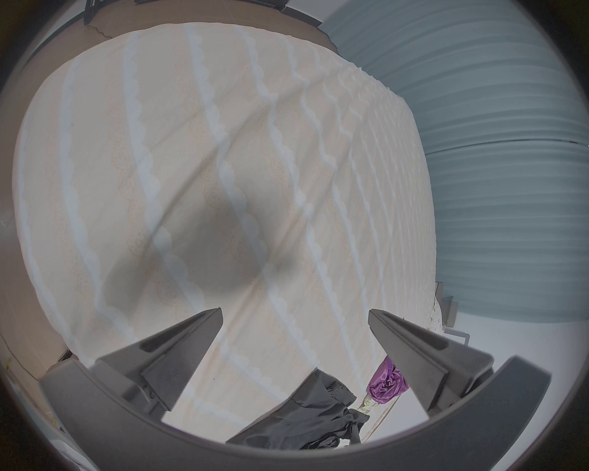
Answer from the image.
What margin of depth does the spot at [286, 352] have over the spot at [216, 125], in millimetres? Roughly is fine.
57 mm
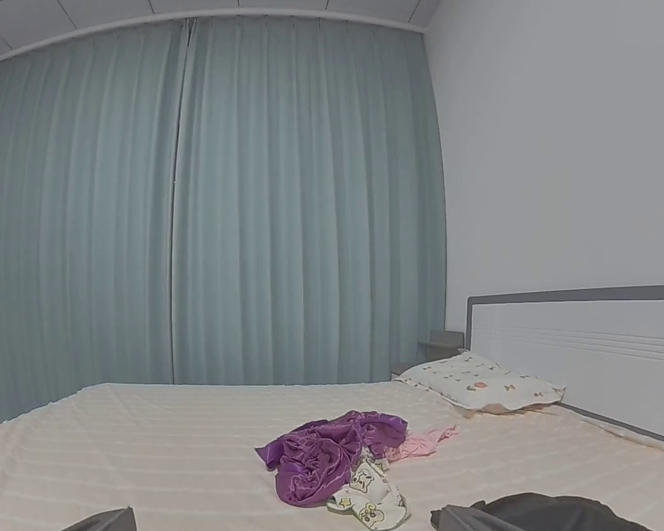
What margin of depth does the spot at [520, 250] have over the spot at [340, 519], in millimetres? Roughly is fine.
1049 mm
